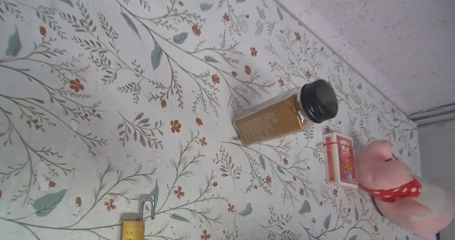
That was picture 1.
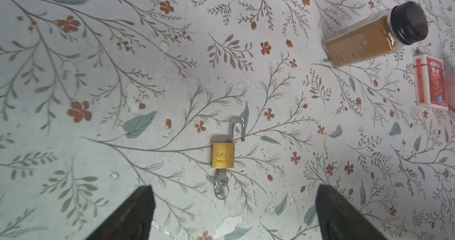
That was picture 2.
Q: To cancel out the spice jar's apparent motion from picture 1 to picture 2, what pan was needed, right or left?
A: Right.
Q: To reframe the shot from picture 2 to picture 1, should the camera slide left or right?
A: Right.
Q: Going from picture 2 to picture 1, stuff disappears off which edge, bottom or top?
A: Bottom.
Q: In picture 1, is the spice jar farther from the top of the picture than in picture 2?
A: Yes.
